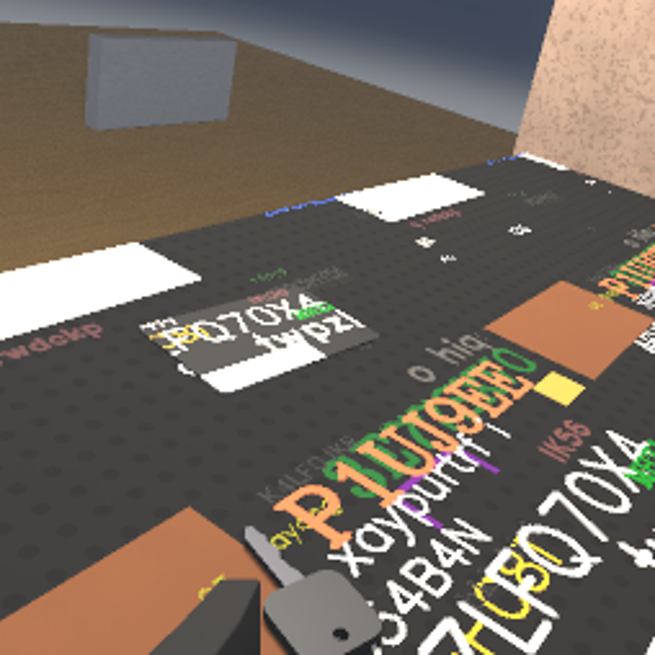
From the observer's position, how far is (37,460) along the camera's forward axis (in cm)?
23.8

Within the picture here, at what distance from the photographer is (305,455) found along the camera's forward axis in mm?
259

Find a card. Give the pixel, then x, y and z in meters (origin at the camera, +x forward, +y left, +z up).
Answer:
[256, 336], at (0.321, 0.028, -0.003)

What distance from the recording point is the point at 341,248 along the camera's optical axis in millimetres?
423

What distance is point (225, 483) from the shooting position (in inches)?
9.50

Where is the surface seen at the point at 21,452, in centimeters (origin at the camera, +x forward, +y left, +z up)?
(23.9, 8.8, -3.6)

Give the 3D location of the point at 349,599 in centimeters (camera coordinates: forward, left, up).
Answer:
(20.5, -0.6, -6.9)

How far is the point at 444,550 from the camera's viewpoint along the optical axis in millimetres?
230

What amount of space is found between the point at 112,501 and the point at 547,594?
12.4cm

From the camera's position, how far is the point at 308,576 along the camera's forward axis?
0.687ft

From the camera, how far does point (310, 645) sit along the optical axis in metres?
0.190

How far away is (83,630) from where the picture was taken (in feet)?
0.622

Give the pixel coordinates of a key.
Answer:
(313, 612)
